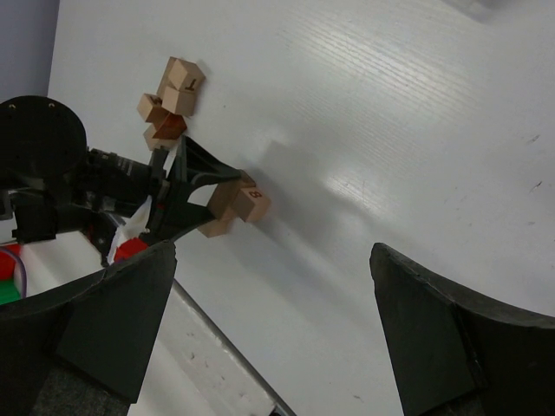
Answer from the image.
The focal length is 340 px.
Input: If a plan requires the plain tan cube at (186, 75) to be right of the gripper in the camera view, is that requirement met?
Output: No.
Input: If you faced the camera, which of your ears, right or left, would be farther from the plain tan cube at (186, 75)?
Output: Left.
